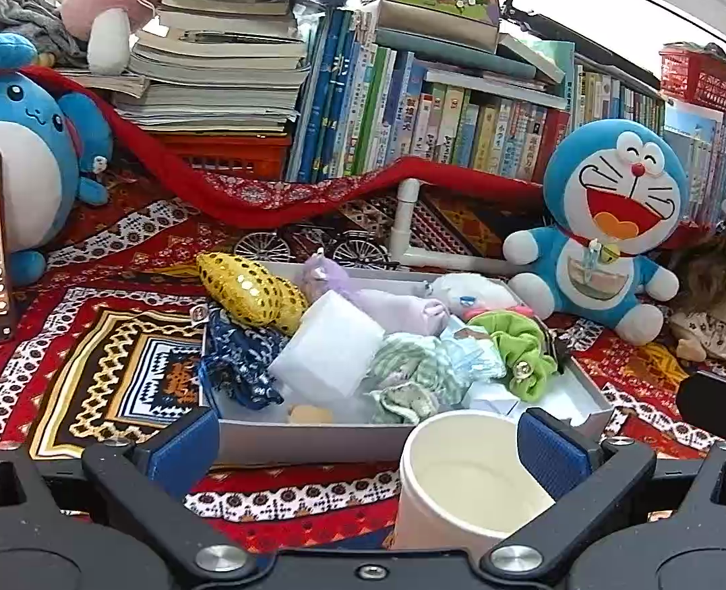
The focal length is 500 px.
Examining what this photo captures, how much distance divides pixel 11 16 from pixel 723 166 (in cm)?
109.3

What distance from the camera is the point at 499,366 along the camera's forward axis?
36.4cm

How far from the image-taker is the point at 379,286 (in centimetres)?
50.8

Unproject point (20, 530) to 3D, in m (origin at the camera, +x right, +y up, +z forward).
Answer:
(-0.052, -0.035, 0.057)

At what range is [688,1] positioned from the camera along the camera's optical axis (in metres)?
0.691

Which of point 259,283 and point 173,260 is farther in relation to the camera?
point 173,260

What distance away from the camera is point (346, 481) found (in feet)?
0.977

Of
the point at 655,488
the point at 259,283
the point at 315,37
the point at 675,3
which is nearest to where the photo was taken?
the point at 655,488

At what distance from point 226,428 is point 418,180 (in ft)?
1.292

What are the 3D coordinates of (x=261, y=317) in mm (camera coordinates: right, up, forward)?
(-70, -15, 344)

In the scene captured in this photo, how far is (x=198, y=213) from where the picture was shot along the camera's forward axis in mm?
557

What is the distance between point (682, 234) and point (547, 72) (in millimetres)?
304

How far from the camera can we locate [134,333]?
1.248ft

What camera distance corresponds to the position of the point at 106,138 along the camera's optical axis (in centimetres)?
44.8

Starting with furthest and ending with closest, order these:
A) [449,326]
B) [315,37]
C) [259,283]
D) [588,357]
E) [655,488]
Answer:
[315,37]
[588,357]
[449,326]
[259,283]
[655,488]

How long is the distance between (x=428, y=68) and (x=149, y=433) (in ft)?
1.670

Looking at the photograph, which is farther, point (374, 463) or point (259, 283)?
point (259, 283)

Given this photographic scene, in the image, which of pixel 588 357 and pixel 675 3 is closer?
pixel 588 357

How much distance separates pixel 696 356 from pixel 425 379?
39.3 centimetres

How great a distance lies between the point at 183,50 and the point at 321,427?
16.21 inches

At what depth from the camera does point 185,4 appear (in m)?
0.478

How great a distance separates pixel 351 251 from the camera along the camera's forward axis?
1.880 ft

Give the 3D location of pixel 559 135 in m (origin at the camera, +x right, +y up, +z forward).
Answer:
(0.260, 0.211, 0.610)
